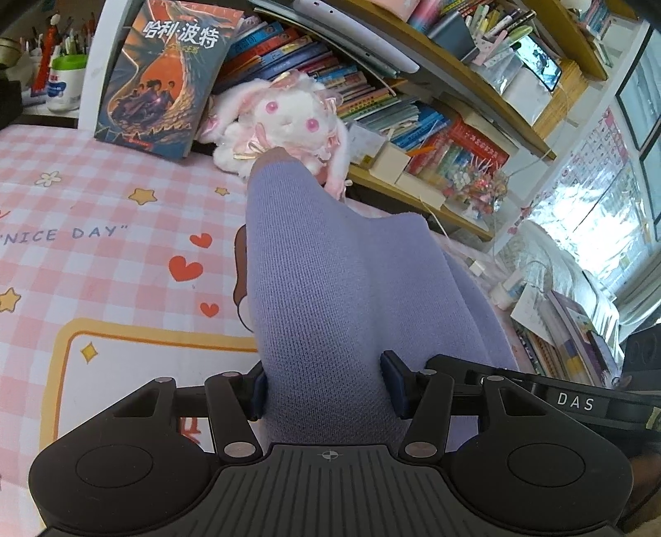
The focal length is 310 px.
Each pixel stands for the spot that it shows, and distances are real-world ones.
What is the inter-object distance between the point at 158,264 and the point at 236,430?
0.23 meters

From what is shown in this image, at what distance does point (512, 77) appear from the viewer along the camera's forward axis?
16.13 inches

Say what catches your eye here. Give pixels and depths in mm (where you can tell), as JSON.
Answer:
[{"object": "lavender knit garment", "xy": [331, 289]}, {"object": "leaning book", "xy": [165, 74], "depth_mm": 299}, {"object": "pink checked desk mat", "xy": [103, 248], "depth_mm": 229}]

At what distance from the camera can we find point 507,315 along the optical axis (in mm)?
542

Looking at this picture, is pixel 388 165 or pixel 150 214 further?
pixel 388 165

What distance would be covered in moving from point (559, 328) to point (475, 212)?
15.41 inches

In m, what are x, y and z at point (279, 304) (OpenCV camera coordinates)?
(-0.022, 0.008, 0.130)

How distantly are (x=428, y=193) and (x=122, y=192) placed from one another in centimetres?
56.2

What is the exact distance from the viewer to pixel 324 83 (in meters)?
0.46

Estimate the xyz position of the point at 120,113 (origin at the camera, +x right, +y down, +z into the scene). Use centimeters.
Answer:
(-30.2, -24.4, 31.3)

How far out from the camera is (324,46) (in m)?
0.41

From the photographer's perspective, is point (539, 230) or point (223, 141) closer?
point (223, 141)

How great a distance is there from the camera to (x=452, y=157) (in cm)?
61.1

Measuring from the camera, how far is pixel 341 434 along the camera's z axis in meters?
0.11

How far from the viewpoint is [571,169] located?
3.106 feet

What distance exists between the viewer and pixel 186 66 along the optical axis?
299 mm

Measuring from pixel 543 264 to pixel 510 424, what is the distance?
3.936 feet

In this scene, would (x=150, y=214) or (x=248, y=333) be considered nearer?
(x=248, y=333)
